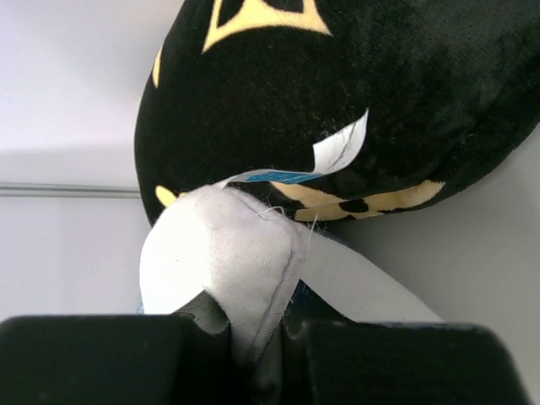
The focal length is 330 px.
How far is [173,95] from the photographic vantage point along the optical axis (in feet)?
1.214

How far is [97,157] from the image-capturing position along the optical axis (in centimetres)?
81.7

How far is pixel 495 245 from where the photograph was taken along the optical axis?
0.277m

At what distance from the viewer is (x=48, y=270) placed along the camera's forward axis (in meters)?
0.884

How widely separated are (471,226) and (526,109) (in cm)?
10.9

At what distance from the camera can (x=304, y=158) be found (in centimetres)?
27.2

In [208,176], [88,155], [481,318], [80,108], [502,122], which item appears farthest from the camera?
[88,155]

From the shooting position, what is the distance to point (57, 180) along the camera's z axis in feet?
2.928

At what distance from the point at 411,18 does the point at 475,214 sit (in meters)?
0.175

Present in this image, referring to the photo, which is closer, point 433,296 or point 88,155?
point 433,296

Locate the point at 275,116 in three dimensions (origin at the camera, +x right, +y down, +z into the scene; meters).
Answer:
(0.005, -0.071, 0.267)

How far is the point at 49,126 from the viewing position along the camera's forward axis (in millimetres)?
657

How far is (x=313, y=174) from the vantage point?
273 millimetres

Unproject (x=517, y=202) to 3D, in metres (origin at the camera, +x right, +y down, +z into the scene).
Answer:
(0.200, -0.002, 0.264)

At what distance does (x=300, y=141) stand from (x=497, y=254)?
0.628 ft

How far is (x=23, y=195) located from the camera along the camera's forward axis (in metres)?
0.895

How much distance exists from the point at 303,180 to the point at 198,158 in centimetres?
13.6

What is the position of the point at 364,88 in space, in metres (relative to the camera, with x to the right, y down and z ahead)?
(0.065, -0.081, 0.227)

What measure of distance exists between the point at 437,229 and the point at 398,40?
0.601 feet

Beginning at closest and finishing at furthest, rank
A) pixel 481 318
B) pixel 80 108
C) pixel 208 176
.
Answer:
1. pixel 481 318
2. pixel 208 176
3. pixel 80 108

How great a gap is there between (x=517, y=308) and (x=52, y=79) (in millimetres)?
689

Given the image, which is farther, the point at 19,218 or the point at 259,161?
the point at 19,218

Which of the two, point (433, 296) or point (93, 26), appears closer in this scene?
point (433, 296)
